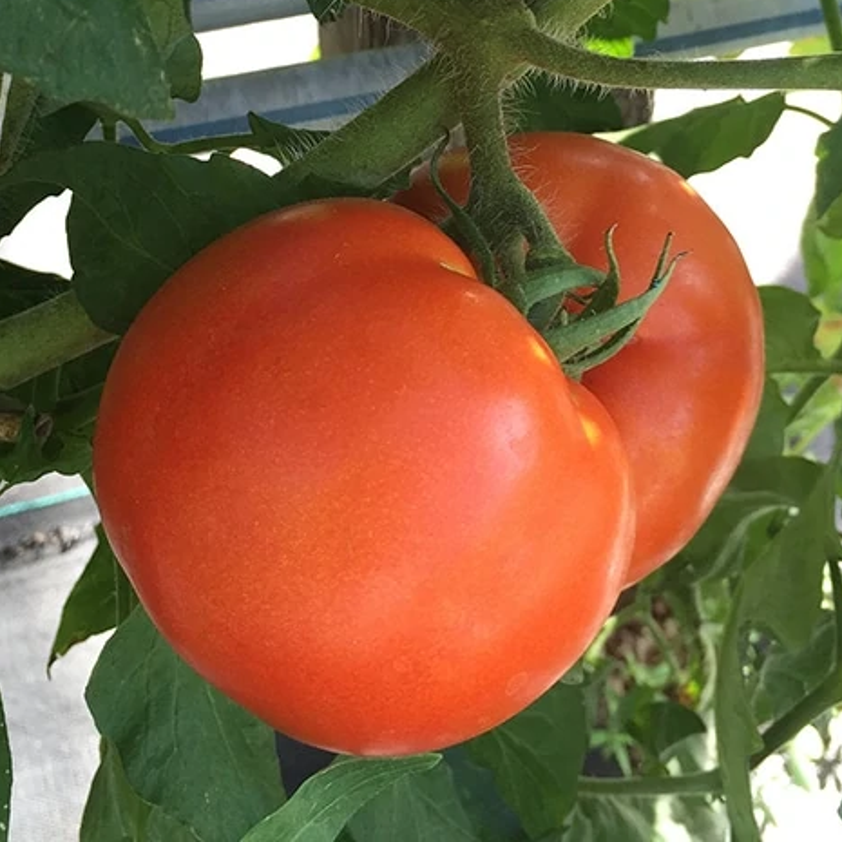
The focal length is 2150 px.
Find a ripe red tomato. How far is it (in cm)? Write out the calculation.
Pixel: (361, 482)
Endpoints: (187, 265), (529, 699)
Size in pixels = √((529 - 187)² + (699 - 265)²) = 553 px
Physical size ≈ 8.1 cm
Distance = focal length × physical size / size in pixels = 2150 × 8.1 / 553 = 31.5 cm
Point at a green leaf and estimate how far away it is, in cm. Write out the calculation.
Pixel: (156, 223)
Endpoints: (69, 234), (283, 187)
Size in pixels = √((283 - 69)² + (234 - 187)²) = 219 px
Physical size ≈ 3.6 cm
Distance = focal length × physical size / size in pixels = 2150 × 3.6 / 219 = 35.3 cm
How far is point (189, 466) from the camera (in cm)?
31.3
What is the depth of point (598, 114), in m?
0.46
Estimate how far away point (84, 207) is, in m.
0.36
